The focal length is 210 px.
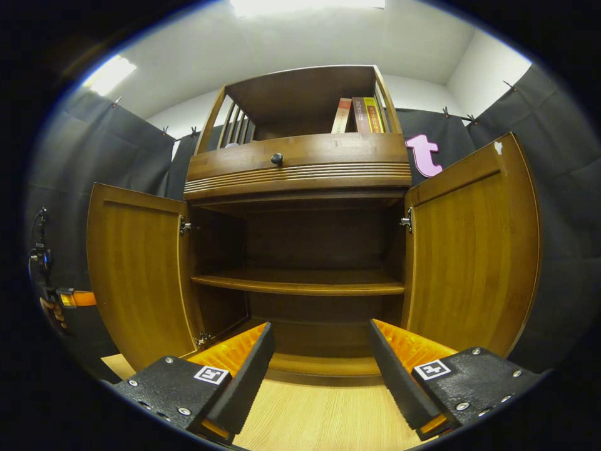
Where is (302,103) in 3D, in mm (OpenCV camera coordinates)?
(-4, -624, 745)

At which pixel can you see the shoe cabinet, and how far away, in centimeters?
(299, 250), 80.9 centimeters

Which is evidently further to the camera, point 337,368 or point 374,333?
point 337,368

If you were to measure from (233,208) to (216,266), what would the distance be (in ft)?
0.766

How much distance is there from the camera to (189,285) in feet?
1.533

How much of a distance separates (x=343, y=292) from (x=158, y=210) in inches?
18.46

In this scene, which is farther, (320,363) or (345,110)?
(345,110)

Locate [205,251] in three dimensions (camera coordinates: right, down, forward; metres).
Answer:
(-0.293, 0.088, 0.559)

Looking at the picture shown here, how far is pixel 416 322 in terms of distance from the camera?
1.001 feet

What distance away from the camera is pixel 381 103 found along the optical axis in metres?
0.551

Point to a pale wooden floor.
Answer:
(318, 419)

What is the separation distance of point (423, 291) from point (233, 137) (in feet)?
3.086

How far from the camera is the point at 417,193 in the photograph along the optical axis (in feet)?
1.056

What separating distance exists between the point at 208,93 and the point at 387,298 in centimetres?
258.5

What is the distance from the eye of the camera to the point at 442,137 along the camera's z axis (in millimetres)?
828

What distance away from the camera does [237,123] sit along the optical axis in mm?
813

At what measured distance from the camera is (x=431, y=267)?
27.5 cm

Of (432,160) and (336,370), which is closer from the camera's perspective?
(336,370)

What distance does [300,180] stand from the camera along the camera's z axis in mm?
406

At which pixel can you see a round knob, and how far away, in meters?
(277, 159), 0.398 meters
